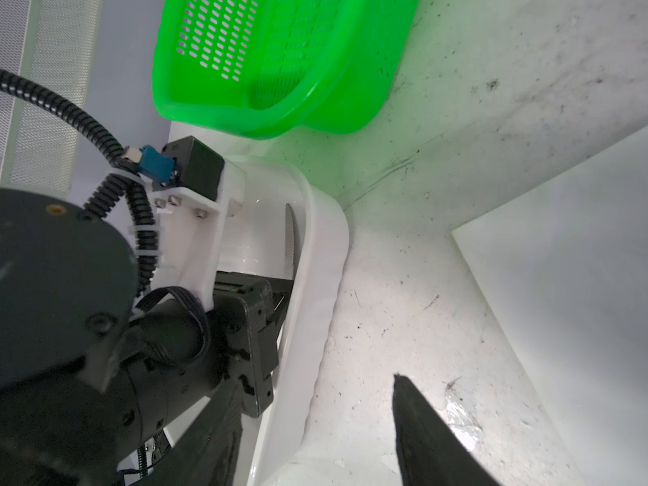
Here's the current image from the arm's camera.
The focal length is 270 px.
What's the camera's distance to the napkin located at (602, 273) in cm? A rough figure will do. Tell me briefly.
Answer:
The range from the camera to the napkin located at (602, 273) is 14 cm.
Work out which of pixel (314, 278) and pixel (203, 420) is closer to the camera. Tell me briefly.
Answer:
Of pixel (314, 278) and pixel (203, 420), nearest the camera position is pixel (203, 420).
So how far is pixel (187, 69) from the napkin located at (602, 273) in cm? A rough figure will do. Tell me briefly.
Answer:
The Euclidean distance from pixel (187, 69) to the napkin located at (602, 273) measures 36 cm.
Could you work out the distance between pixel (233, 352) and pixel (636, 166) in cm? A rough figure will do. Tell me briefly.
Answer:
As the crow flies, pixel (233, 352) to pixel (636, 166) is 22 cm.
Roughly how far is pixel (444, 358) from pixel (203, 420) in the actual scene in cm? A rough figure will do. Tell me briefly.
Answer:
The vector from pixel (444, 358) to pixel (203, 420) has a length of 15 cm.
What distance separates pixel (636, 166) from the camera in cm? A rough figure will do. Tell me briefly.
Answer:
Pixel (636, 166) is at a depth of 13 cm.
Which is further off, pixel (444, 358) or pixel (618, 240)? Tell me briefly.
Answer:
Comparing pixel (444, 358) with pixel (618, 240), the object at greater depth is pixel (444, 358).
